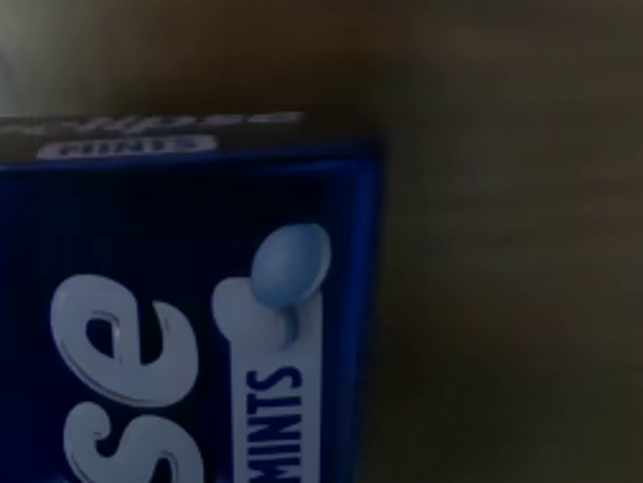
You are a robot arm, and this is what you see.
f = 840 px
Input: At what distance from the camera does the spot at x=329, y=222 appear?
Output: The distance from the camera to the spot at x=329, y=222 is 2.4 inches.
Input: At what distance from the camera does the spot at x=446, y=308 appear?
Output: The distance from the camera to the spot at x=446, y=308 is 5.0 inches.
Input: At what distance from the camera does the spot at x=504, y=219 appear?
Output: The distance from the camera to the spot at x=504, y=219 is 5.0 inches.
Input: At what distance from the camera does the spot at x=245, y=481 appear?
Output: The distance from the camera to the spot at x=245, y=481 is 2.6 inches.
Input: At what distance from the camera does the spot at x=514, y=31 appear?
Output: The distance from the camera to the spot at x=514, y=31 is 4.8 inches.
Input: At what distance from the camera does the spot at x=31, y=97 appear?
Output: The distance from the camera to the spot at x=31, y=97 is 4.4 inches.
